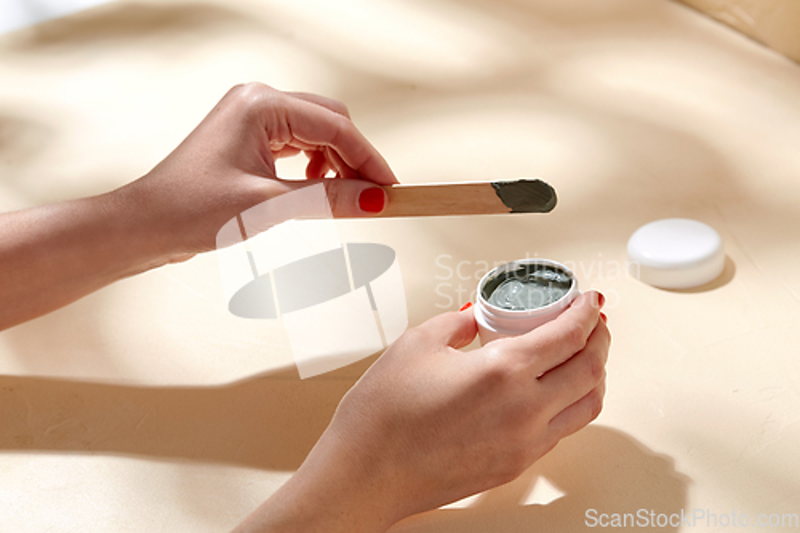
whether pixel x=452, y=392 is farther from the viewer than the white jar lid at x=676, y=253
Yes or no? No
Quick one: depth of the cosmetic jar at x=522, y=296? ~57 centimeters
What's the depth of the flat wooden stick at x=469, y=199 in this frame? ~61 centimeters
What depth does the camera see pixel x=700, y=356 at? ~63 centimeters
